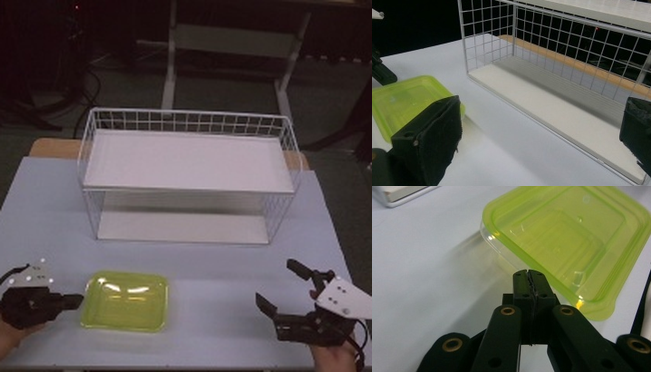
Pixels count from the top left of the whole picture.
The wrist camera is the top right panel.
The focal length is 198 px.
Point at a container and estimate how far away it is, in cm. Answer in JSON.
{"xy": [406, 102], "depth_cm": 33.7}
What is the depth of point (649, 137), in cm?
7.4
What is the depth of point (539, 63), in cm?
53.4
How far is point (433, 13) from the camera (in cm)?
80.5
